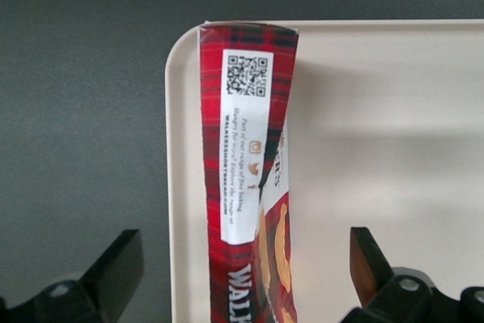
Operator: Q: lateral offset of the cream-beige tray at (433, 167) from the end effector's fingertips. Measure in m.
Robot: right 0.124
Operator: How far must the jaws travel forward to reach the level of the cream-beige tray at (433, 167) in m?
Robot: 0.080
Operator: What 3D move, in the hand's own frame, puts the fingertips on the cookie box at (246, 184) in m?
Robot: right 0.004; up 0.039; back 0.045
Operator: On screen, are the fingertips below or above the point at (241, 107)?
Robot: below
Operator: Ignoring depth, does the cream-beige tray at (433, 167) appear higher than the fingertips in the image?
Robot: yes
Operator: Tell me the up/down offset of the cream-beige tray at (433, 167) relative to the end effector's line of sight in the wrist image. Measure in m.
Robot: up 0.005
